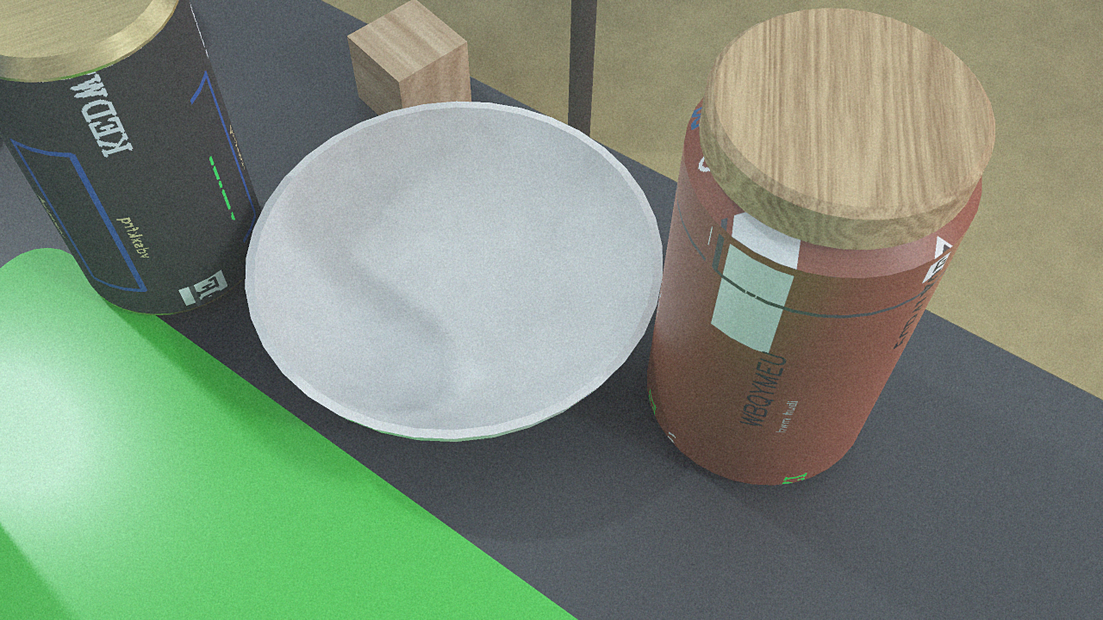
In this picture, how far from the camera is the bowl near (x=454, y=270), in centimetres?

39.6 cm.

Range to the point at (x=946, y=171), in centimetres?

24.4 cm.

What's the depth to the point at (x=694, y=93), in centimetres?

141.9 cm.

